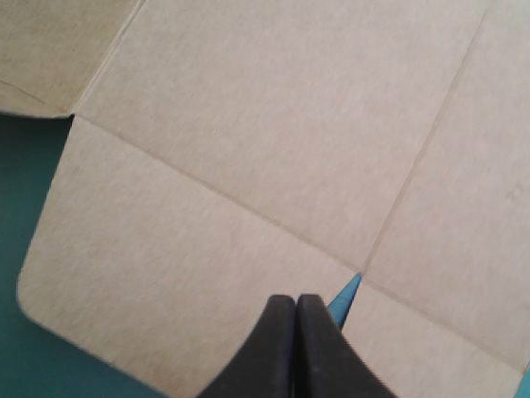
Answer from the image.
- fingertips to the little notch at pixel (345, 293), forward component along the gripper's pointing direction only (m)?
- 0.118 m
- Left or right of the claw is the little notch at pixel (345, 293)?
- Right
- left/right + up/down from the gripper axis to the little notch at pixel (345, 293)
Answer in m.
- 0.029 m right; 0.061 m down
